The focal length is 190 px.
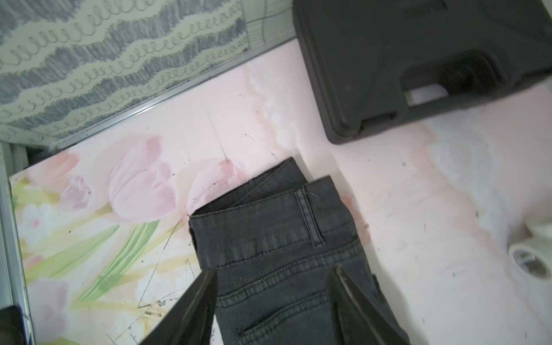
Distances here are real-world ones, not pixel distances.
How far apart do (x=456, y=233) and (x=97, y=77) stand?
0.47 m

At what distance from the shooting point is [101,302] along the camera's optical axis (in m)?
0.24

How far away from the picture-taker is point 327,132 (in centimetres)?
23.0

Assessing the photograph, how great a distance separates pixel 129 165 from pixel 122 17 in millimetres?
165

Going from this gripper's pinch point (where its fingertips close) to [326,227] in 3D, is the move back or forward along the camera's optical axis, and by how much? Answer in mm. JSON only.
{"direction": "forward", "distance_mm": 120}

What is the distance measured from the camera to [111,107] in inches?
11.04

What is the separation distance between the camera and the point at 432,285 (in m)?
0.22

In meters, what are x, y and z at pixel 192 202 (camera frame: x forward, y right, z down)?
(0.251, -0.106, 0.040)

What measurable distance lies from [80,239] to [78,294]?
6.3 centimetres

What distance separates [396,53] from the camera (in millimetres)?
195

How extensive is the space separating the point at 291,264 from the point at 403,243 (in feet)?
0.43

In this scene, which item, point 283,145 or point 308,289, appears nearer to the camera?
point 308,289

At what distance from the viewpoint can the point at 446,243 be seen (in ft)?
0.73

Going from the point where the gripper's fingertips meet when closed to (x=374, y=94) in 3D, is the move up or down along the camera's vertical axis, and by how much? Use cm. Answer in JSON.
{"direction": "up", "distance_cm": 12.0}

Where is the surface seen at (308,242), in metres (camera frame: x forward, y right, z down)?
(0.220, 0.039, 0.078)

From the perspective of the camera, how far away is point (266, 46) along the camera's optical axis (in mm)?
286

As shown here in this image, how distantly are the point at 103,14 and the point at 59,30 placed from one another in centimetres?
4.5

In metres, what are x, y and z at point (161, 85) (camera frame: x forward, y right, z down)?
(0.279, -0.163, -0.113)

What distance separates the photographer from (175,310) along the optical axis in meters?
0.07

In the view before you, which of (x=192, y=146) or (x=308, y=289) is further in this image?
(x=192, y=146)

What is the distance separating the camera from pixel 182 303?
0.07 metres

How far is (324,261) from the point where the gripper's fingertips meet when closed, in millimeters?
140

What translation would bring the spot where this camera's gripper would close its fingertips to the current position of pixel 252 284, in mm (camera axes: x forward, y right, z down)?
(122, -24, 71)

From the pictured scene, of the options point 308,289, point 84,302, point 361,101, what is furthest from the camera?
point 84,302

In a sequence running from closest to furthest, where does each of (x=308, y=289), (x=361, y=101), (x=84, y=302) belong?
(x=361, y=101) → (x=308, y=289) → (x=84, y=302)

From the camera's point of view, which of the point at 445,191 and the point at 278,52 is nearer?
the point at 445,191

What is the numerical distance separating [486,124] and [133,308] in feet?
1.60
